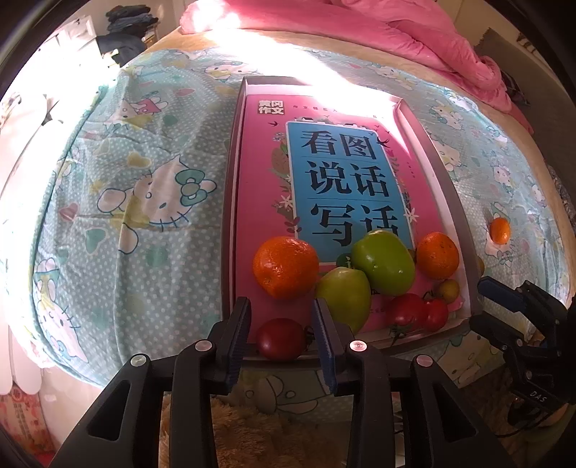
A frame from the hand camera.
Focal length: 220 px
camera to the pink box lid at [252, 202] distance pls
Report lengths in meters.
I'd say 0.181 m.
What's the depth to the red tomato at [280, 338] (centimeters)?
Somewhere near 12.4 cm.
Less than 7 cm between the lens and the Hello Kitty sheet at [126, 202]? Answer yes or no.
No
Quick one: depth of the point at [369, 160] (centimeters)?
Its depth is about 21.2 cm.
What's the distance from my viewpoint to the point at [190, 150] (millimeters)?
The camera is 192 mm from the point at [190, 150].
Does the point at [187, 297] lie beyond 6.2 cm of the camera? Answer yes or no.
Yes
